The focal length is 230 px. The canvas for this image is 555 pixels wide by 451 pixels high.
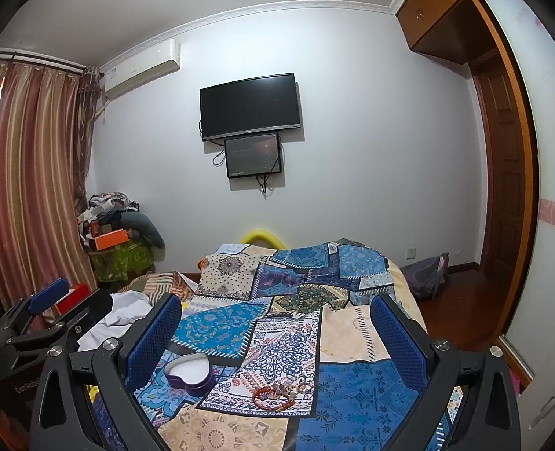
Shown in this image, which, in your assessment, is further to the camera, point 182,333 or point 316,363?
point 182,333

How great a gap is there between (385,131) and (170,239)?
78.50 inches

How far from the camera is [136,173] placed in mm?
1738

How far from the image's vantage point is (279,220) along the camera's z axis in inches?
67.87

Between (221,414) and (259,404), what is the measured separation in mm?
58

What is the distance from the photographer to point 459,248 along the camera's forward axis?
1619 mm

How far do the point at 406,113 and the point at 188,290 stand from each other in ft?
6.540

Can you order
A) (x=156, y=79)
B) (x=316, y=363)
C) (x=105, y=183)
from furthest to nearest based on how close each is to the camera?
(x=105, y=183), (x=156, y=79), (x=316, y=363)

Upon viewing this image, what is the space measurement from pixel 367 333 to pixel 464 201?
75.24 inches

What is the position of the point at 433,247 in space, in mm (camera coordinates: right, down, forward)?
(1379, 180, 1648)

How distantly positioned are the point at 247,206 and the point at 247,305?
1133 millimetres

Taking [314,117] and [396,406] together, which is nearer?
[396,406]

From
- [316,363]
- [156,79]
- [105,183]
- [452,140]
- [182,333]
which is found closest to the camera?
[316,363]

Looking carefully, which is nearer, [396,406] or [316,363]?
[396,406]

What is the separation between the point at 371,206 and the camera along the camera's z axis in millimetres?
1631

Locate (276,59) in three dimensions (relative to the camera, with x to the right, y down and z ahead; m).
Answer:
(-0.005, -1.307, 1.439)

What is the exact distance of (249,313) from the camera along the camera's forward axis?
0.616m

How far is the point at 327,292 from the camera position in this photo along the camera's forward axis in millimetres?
684

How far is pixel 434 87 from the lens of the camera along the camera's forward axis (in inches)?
52.48

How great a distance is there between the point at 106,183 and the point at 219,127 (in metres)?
1.338

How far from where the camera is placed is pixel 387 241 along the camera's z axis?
5.507ft

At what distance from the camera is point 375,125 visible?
1.488 m

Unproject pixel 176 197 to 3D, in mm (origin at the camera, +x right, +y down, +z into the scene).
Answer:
(-842, -242, 1751)
